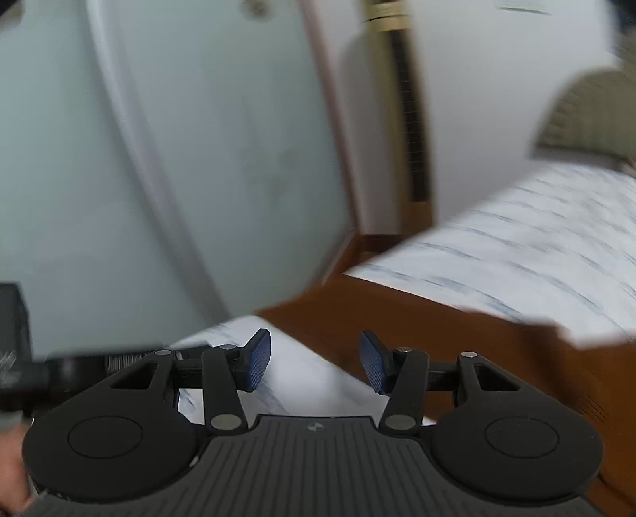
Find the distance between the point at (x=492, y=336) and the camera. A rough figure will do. Approximately 8 inches.
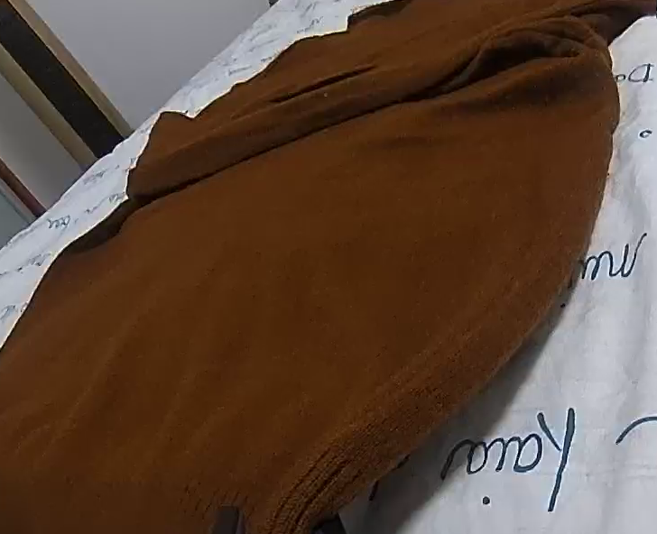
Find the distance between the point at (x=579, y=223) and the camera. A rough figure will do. Approximately 8 inches.
